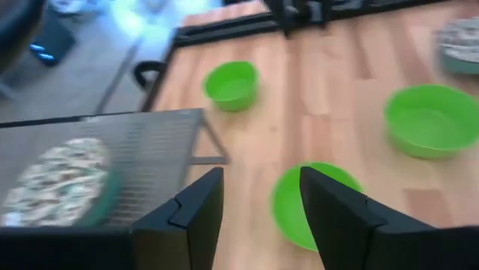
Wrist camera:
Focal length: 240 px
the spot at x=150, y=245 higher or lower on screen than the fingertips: lower
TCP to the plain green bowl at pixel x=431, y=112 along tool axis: 284 mm
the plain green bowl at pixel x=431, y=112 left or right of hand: right
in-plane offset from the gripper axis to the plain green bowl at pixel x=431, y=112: right: 297 mm, down: 39 mm
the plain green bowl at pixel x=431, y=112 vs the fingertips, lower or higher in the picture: higher
